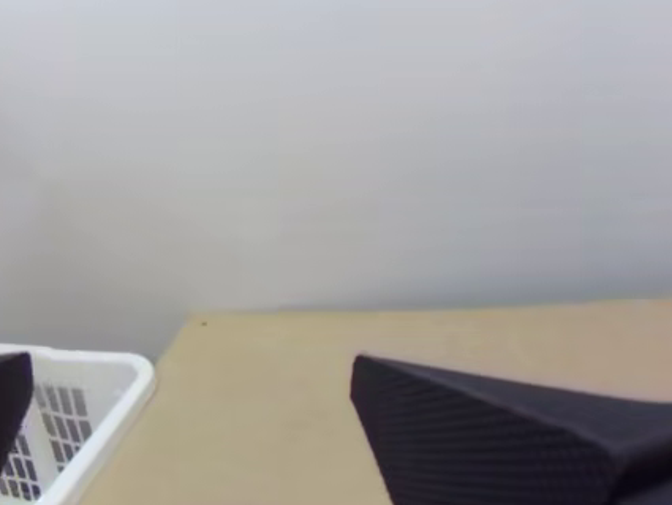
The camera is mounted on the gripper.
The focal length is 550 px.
### Tell me the distance between pixel x=54, y=257 and pixel x=378, y=494. Report lengths in mm.
approx 514mm

### Which one is more in the foreground, pixel x=413, y=497 or pixel x=54, y=257?
Pixel x=413, y=497, it seems.

### What is the direct line distance between pixel x=52, y=190 and pixel x=320, y=241 (mm)?
About 339mm apart.

### Find the depth of pixel x=89, y=307. Report lengths in mm.
Around 662mm.

### Ranking pixel x=378, y=494 and pixel x=320, y=241 by distance from the camera, which comes out farther?
It's pixel x=320, y=241.

